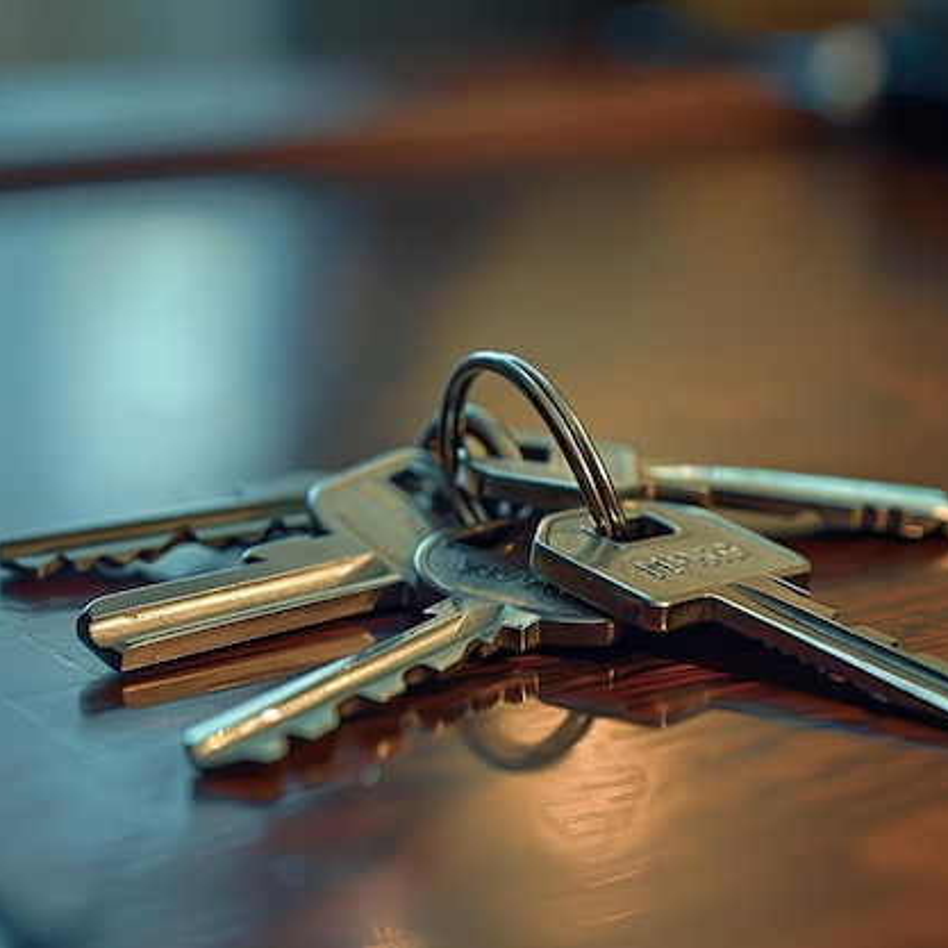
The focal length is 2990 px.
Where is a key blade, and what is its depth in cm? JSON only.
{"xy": [344, 685], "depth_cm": 27.5}
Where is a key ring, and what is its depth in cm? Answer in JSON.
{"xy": [553, 421], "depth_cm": 29.8}
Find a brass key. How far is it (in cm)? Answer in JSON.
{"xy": [751, 605], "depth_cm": 28.8}
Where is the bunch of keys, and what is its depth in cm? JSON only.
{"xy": [503, 571], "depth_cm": 30.0}
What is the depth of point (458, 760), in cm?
27.5
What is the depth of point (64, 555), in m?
0.316
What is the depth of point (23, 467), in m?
0.364
